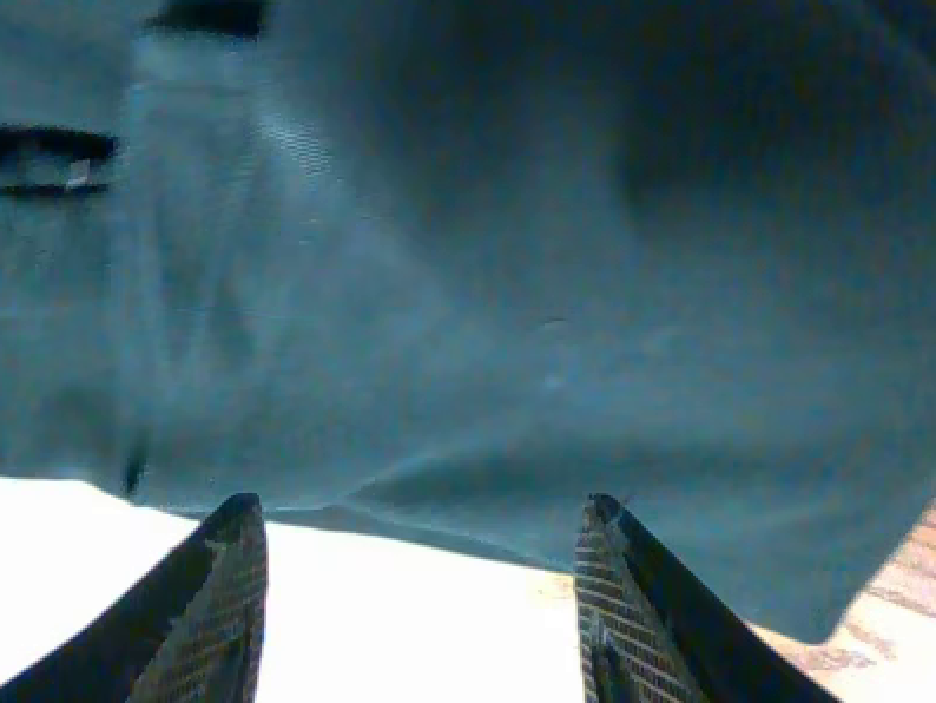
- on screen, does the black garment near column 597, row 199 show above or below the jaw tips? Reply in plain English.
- In the 2D image, the black garment near column 597, row 199 is above the jaw tips.
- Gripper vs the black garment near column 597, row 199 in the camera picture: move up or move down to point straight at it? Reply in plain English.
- Direction: up.
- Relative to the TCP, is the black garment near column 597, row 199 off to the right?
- Yes.
